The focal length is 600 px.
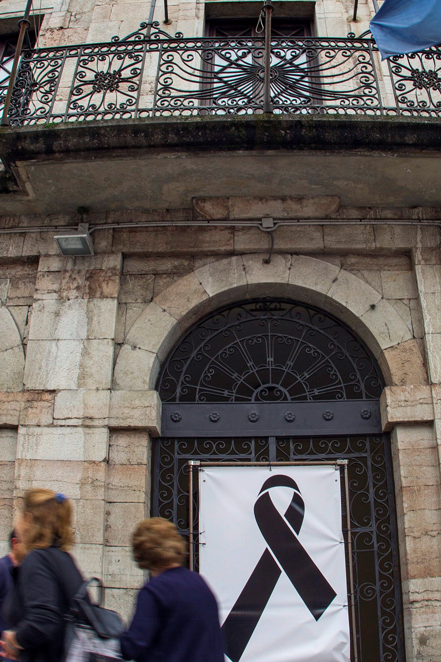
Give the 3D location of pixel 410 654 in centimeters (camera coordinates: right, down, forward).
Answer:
(162, 275, 495)

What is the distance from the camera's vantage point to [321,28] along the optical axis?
304 inches

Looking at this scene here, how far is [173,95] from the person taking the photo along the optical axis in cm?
682

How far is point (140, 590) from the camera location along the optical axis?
8.58 ft

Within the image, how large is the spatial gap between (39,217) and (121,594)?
3925 mm

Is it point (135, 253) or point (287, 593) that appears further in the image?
point (135, 253)

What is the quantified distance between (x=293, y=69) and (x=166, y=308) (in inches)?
111

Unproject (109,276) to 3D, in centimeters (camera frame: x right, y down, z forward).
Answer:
(-113, -55, 621)

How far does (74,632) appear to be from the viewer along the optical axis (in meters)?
2.56

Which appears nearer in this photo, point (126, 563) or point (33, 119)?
point (126, 563)

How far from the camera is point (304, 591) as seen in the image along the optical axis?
499cm

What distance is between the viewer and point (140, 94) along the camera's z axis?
22.3ft

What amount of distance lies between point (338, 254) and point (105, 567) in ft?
12.4

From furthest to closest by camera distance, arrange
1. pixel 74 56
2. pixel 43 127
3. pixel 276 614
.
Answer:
1. pixel 74 56
2. pixel 43 127
3. pixel 276 614

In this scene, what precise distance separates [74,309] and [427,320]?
11.6 ft

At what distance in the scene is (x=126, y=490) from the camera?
18.1 ft

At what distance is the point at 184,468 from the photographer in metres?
5.77

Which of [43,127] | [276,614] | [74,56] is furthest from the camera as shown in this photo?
[74,56]

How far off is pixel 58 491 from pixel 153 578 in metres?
2.95

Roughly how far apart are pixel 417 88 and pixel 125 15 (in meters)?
4.01

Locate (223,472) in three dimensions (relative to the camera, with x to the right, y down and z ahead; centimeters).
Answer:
(3, 127, 531)

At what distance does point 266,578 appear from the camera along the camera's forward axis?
5040 millimetres

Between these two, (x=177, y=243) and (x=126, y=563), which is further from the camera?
(x=177, y=243)
